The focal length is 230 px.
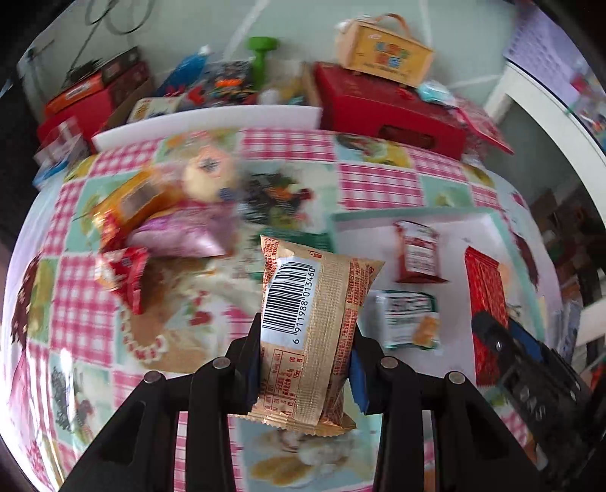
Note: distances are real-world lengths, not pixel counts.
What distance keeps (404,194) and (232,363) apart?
295mm

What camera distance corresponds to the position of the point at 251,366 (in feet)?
0.26

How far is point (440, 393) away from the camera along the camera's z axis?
0.211 feet

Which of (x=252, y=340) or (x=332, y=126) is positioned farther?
(x=332, y=126)

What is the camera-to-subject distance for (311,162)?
27.9 cm

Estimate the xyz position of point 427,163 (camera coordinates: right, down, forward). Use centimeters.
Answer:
(20.3, -15.7, 31.3)

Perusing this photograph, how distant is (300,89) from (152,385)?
0.58m

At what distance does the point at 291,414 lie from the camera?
0.08 m

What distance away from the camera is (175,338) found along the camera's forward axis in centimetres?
18.0

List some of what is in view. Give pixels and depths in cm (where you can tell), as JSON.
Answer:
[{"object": "yellow carton", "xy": [381, 49]}, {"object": "tray", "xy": [363, 215], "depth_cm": 23.5}, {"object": "gold snack packet", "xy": [308, 333], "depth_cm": 9.1}, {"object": "white board", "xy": [205, 120], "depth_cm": 29.0}, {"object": "small red packet", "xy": [416, 249], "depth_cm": 22.3}]

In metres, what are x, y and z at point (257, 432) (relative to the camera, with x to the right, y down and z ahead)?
(-0.038, 0.145, 0.156)

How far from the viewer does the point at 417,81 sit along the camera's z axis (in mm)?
401

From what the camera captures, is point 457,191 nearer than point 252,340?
No

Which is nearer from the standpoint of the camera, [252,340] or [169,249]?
[252,340]

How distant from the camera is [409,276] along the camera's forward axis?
21.0 centimetres

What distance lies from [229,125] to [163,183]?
0.17m

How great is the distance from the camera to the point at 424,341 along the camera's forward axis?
0.589 feet

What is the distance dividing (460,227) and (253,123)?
348 millimetres
